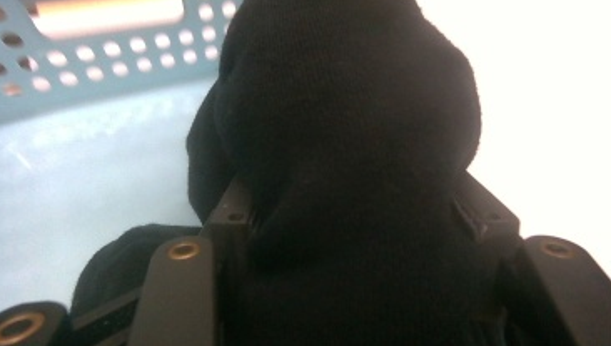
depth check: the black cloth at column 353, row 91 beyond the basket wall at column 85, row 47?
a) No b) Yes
a
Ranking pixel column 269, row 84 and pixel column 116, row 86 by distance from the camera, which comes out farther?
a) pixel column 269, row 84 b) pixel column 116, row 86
b
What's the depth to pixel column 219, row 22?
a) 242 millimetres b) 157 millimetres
a
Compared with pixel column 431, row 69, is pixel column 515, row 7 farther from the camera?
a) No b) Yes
b
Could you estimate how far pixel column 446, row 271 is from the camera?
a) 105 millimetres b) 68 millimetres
b
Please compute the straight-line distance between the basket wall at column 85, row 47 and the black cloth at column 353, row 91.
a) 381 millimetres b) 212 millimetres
b
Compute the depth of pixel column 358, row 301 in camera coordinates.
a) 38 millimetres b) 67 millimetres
b
